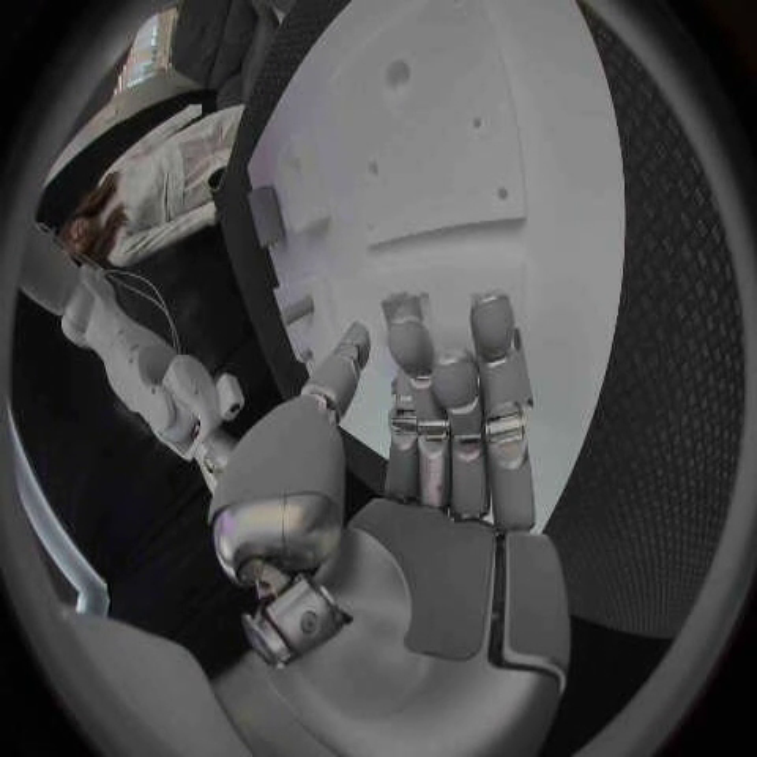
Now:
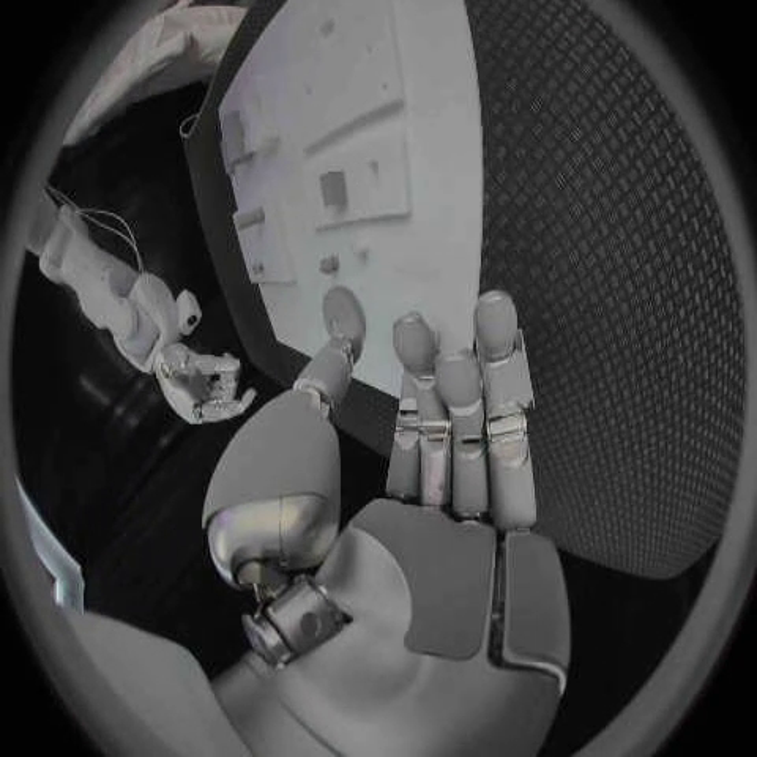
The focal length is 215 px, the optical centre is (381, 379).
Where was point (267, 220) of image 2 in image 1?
[317, 309]
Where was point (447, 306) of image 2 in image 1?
[540, 452]
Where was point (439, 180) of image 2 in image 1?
[557, 331]
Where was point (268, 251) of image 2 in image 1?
[320, 343]
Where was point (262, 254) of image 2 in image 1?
[311, 341]
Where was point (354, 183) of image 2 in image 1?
[443, 310]
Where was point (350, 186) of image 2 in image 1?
[438, 312]
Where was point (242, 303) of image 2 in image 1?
[284, 369]
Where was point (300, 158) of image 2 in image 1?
[360, 252]
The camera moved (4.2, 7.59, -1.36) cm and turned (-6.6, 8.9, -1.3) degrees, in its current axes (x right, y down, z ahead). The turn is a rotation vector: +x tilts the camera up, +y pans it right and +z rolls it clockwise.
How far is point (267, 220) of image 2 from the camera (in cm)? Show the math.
Same point in image 1: (317, 309)
Lens distortion: too large to triangulate
Depth by eye: about 22.3 cm
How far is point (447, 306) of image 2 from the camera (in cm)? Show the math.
Same point in image 1: (540, 452)
Lens distortion: too large to triangulate
Depth by eye: about 16.3 cm
